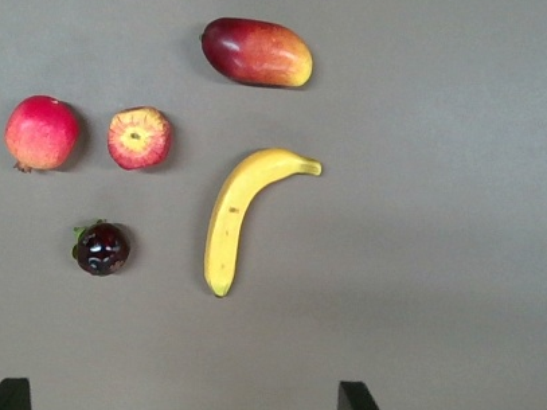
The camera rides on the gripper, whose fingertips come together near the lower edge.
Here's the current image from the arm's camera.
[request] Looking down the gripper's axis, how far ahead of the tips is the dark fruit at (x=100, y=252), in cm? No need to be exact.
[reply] Approximately 41cm
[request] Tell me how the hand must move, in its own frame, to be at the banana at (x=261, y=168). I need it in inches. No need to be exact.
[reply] Right by 2in, then up by 3in, then forward by 17in
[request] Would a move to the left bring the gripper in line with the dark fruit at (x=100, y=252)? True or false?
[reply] True
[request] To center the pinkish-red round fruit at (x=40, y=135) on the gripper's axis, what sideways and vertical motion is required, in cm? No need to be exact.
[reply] Left by 17cm, then up by 11cm
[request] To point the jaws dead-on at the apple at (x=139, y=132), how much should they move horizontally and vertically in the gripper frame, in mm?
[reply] Left by 71mm, then up by 111mm
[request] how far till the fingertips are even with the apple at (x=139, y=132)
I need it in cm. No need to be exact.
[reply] Approximately 39cm
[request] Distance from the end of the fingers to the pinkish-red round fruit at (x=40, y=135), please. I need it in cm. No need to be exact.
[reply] Approximately 44cm
